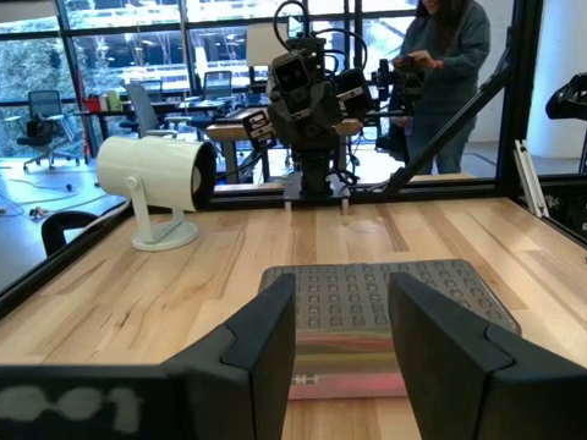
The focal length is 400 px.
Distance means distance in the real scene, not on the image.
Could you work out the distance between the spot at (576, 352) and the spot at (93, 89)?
190.6 in.
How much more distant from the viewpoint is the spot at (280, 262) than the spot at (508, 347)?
19.1 in.
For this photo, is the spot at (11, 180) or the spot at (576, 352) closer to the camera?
The spot at (576, 352).
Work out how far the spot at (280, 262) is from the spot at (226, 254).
3.4 in.
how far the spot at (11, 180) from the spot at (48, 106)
35.2 in.
